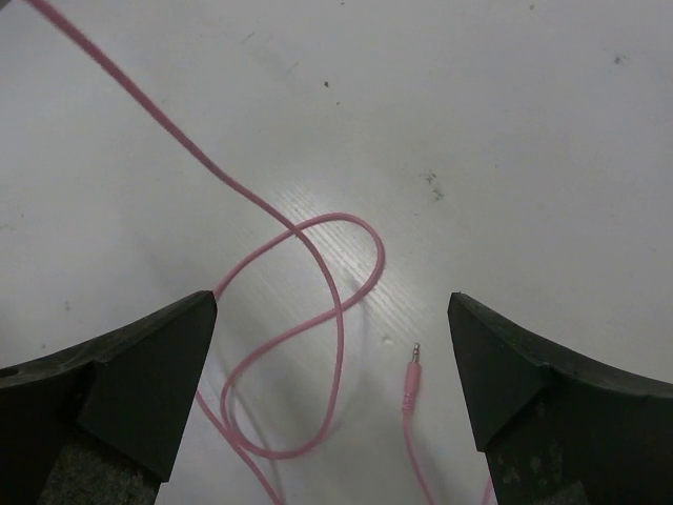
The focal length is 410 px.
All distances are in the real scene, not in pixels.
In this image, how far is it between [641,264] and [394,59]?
0.810 feet

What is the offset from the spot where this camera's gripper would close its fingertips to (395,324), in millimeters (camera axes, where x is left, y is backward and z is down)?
(-42, -150, 35)

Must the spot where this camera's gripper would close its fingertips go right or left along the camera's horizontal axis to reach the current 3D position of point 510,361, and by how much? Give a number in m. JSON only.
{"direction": "right", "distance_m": 0.044}

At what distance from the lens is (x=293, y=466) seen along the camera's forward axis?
0.290 metres

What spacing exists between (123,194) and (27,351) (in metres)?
0.164

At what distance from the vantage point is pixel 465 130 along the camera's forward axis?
323 millimetres

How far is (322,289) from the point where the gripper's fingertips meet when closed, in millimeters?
169

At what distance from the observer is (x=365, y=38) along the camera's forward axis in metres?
0.367

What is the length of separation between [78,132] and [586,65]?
47.2 cm

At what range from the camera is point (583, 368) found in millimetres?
81

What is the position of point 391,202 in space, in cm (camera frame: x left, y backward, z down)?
(-3.6, -32.3, -3.7)

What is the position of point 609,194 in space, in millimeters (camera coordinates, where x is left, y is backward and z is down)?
(-185, -287, -39)

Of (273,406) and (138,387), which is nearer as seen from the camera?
(138,387)

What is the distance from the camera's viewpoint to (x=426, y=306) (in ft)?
0.974

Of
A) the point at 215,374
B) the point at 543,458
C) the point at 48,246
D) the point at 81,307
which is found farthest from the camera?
the point at 48,246

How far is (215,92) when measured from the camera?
39.1 centimetres

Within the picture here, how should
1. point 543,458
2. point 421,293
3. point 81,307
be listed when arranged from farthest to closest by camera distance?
point 81,307 → point 421,293 → point 543,458

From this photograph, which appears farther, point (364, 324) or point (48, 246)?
point (48, 246)

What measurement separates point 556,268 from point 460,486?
15.8cm

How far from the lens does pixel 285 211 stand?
1.121 feet

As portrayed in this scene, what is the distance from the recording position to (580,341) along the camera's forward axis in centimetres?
26.9

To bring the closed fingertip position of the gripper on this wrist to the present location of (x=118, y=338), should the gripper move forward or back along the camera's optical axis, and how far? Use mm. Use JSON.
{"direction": "back", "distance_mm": 50}

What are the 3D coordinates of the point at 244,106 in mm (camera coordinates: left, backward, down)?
(93, -378, -131)

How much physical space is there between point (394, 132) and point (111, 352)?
289mm

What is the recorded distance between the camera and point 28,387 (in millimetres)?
66

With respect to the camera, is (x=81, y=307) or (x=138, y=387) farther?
(x=81, y=307)

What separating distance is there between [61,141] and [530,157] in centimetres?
44.8
